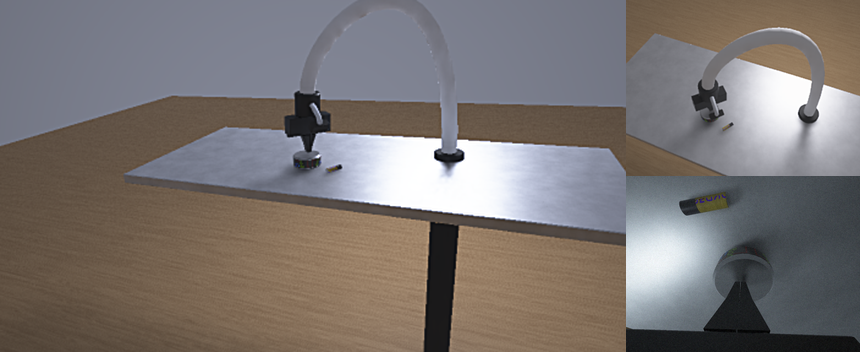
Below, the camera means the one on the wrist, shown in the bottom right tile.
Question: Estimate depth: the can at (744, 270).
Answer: 11.1 cm.

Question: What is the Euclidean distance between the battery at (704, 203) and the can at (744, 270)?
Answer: 8.3 cm.

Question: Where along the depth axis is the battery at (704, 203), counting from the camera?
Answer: 9.4 cm.

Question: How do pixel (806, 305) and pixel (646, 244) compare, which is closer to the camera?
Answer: Pixel (646, 244).

